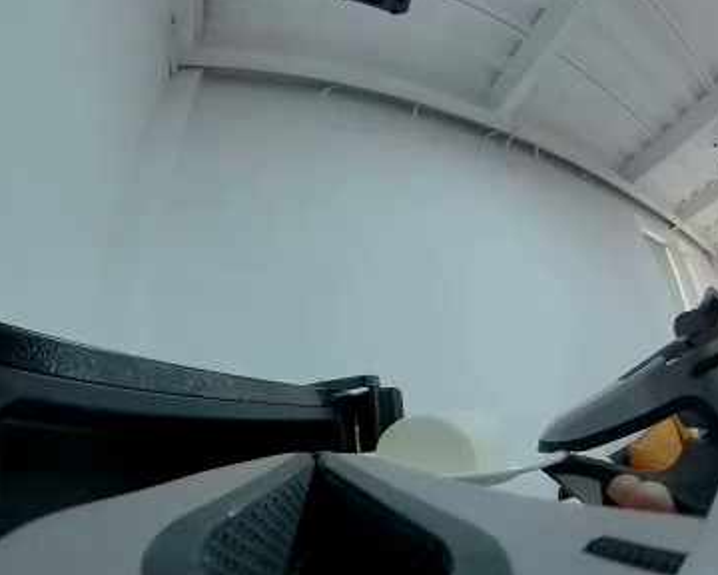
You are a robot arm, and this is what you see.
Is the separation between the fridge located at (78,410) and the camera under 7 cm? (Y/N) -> N
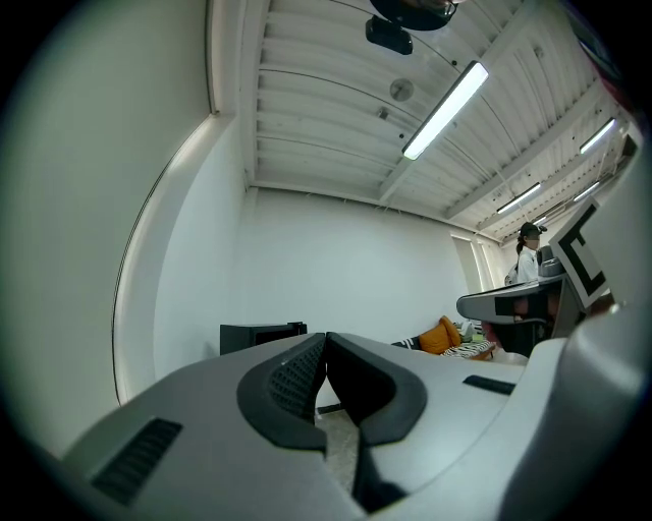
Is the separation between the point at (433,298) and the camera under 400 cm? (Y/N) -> Y
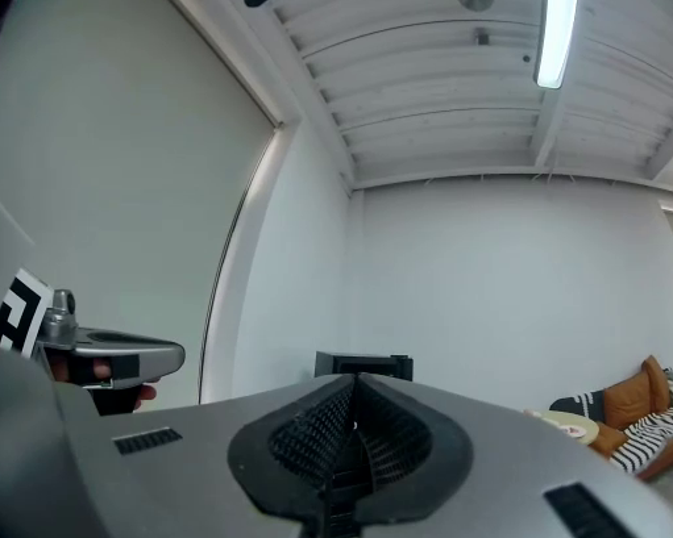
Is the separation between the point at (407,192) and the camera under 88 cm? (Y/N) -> N
